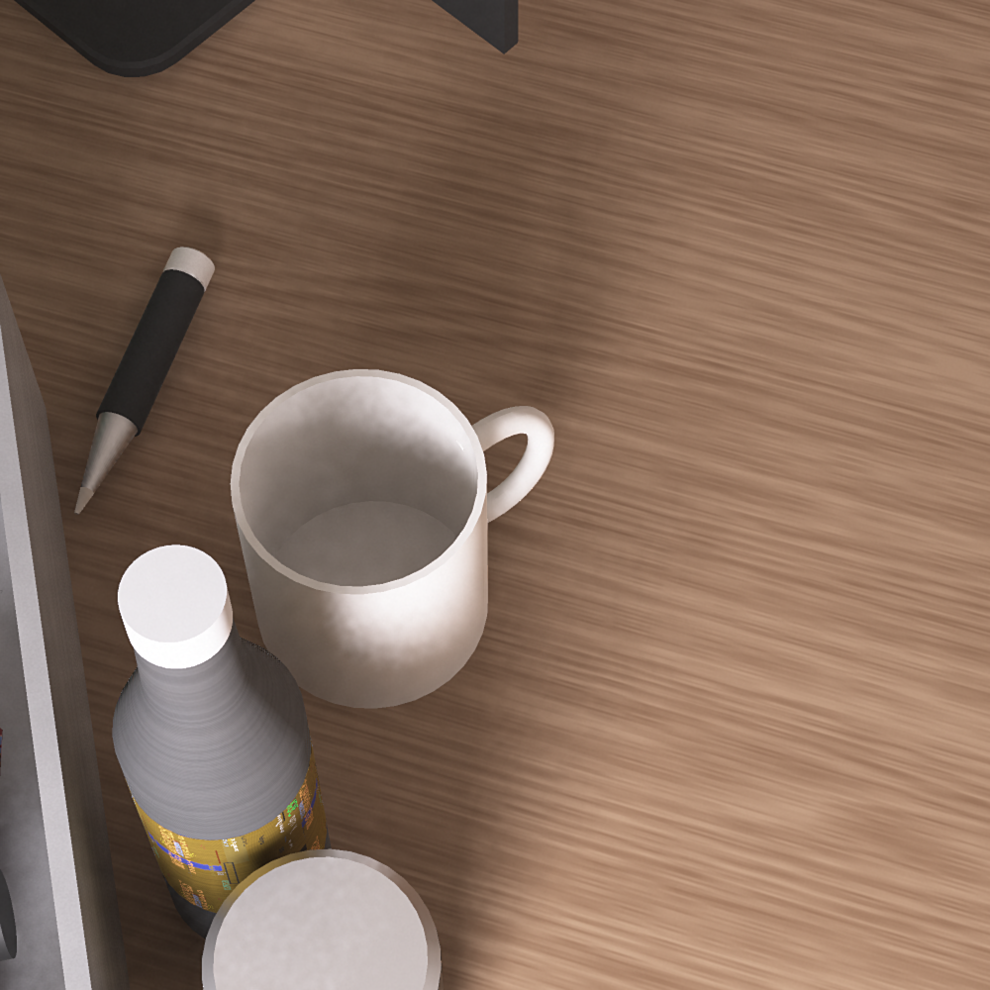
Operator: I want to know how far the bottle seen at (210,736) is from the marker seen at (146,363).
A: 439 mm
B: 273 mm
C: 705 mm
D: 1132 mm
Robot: B
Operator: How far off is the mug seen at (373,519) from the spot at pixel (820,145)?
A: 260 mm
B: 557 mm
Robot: A
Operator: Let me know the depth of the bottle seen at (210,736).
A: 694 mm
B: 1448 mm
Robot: A
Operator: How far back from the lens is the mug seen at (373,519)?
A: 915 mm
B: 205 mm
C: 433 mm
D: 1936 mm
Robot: A
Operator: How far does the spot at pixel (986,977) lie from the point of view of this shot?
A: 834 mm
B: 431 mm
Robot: A
